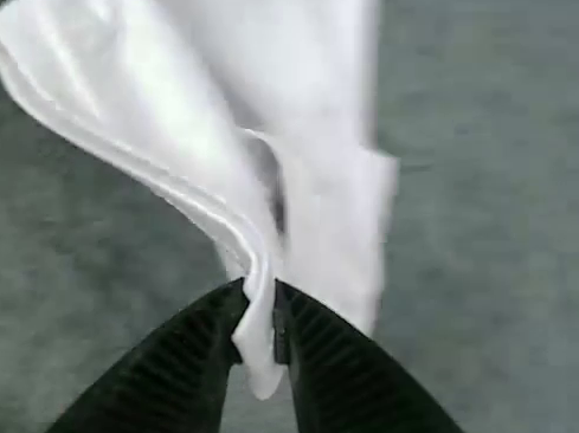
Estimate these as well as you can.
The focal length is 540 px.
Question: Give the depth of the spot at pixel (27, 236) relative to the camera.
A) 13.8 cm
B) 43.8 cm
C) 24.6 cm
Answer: C)

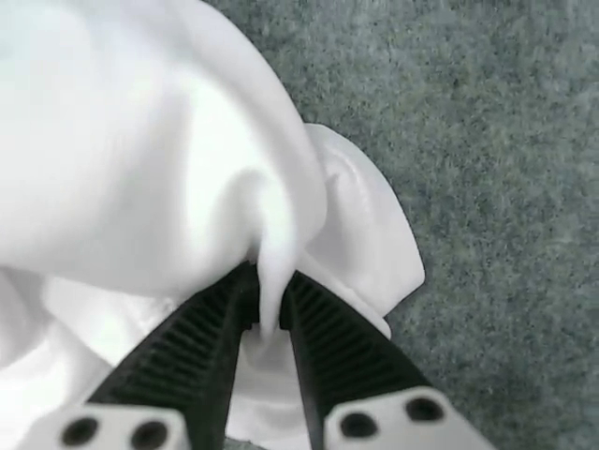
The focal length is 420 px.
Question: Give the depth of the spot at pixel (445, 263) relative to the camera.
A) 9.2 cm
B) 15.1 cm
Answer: B)

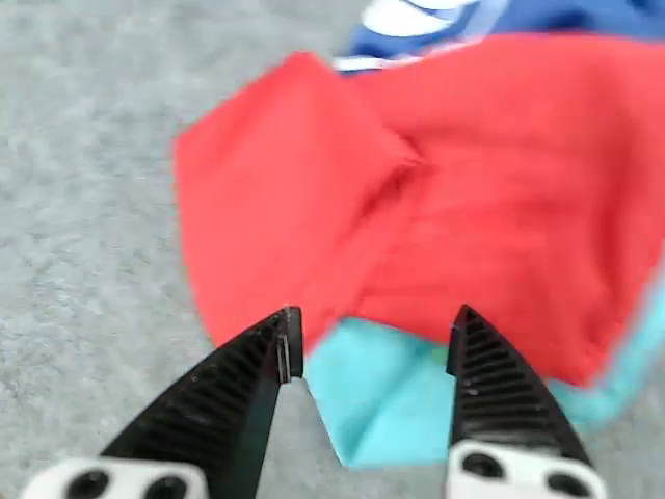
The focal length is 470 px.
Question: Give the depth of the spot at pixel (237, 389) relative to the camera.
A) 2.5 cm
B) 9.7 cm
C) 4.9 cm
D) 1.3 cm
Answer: B)

